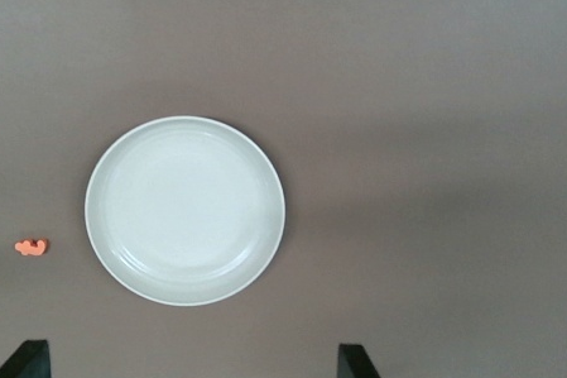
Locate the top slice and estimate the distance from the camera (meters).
Not in view
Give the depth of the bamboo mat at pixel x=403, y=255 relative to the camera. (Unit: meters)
No bamboo mat visible
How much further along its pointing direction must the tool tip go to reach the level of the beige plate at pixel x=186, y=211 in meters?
0.344
